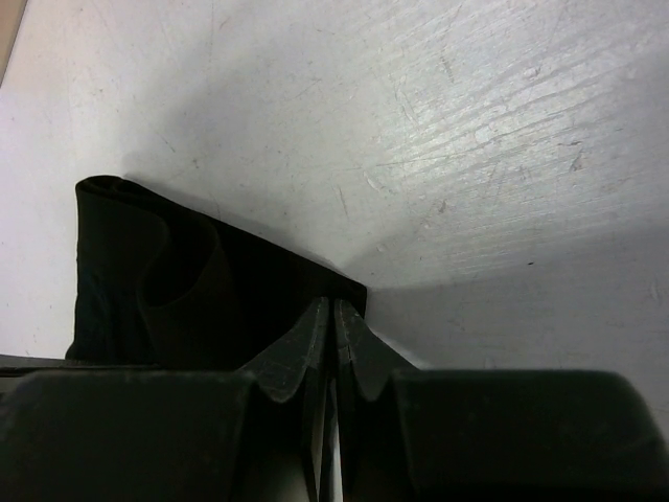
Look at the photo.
1. What's the distance from my viewpoint to pixel (x=340, y=40)?
13.0 cm
2. Say the depth of pixel (x=260, y=27).
14.7 cm
3. Camera distance of pixel (x=112, y=283)?
21.7 cm
4. is pixel (x=564, y=118) behind pixel (x=429, y=360) depth-wise
No
5. What's the camera depth reading for pixel (x=330, y=46)?
13.2 cm
